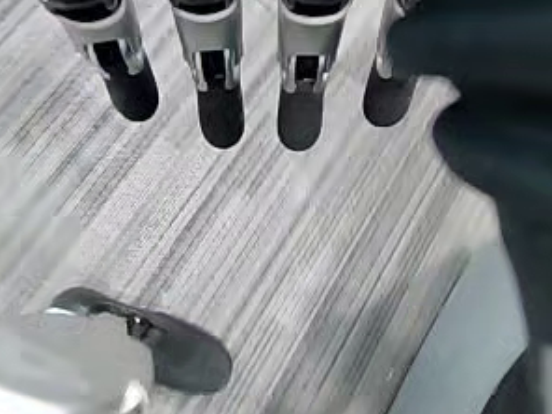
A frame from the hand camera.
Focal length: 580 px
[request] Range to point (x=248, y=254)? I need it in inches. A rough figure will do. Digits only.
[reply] 24
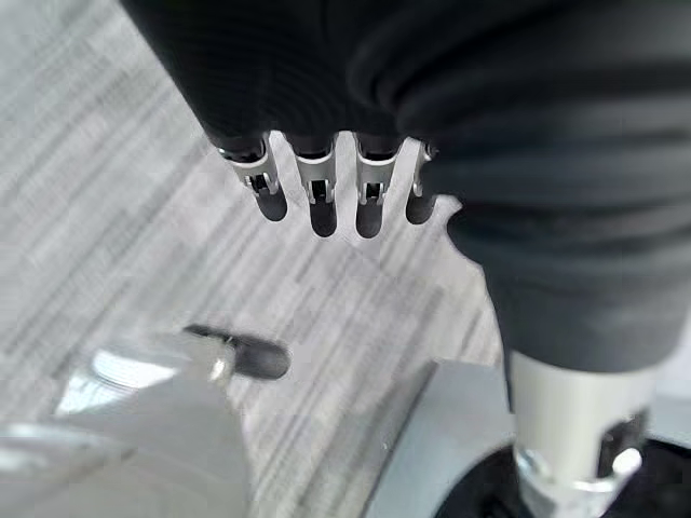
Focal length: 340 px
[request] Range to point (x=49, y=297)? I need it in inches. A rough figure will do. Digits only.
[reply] 20
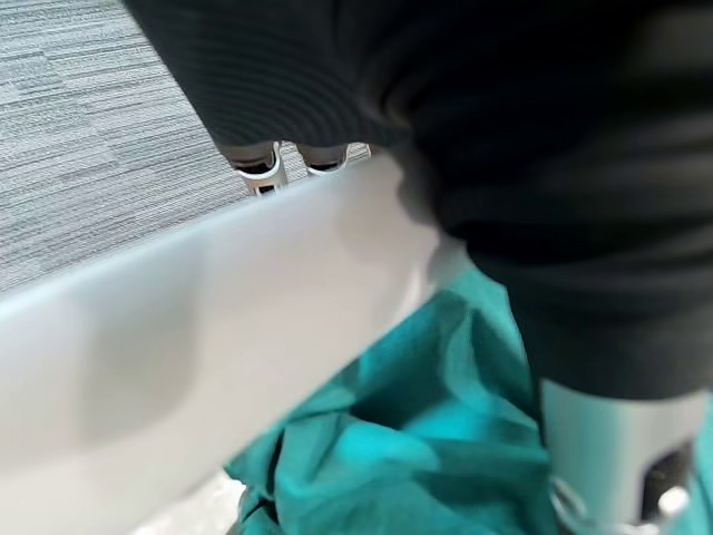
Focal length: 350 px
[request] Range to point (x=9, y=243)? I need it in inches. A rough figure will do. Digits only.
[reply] 18
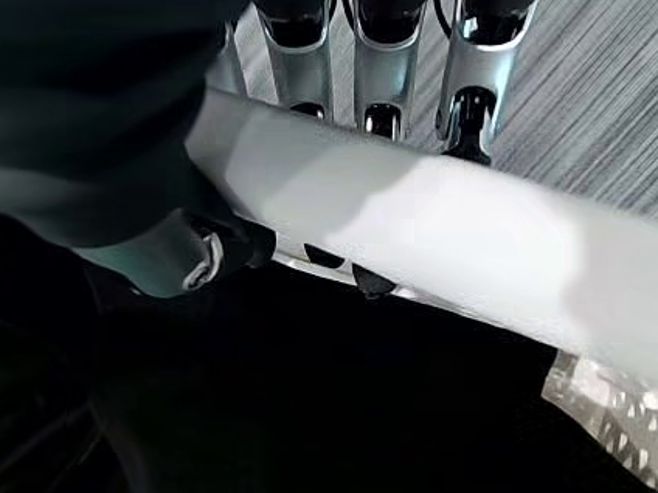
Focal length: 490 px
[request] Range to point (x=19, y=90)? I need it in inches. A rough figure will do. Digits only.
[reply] 2
